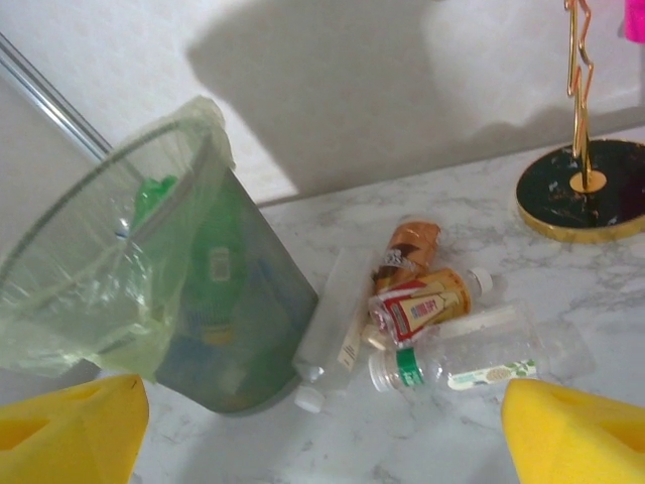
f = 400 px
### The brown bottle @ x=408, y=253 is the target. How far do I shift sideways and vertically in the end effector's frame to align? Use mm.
Move the gripper 97 mm right and 132 mm down.

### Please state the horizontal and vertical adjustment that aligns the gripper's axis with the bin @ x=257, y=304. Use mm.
The sideways and vertical offset from the gripper's axis to the bin @ x=257, y=304 is 72 mm left and 158 mm down.

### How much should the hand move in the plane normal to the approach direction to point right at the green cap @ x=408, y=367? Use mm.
To line the gripper up with the green cap @ x=408, y=367 in its own frame, it should move 81 mm right and 196 mm down.

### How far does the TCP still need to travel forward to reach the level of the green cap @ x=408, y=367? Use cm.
Approximately 23.0 cm.

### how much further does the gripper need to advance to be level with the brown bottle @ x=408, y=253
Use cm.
35.2 cm in the pointing direction.

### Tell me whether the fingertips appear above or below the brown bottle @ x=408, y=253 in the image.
The fingertips appear below the brown bottle @ x=408, y=253 in the image.

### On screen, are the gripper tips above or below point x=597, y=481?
In the image, the gripper tips are above point x=597, y=481.

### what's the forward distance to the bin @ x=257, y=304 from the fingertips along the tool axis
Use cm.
About 28.3 cm along the axis.

